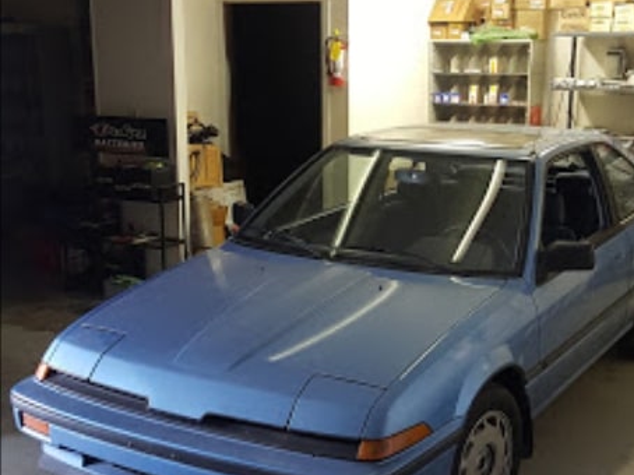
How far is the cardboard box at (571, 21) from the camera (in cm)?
577.3
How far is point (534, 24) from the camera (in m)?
5.957
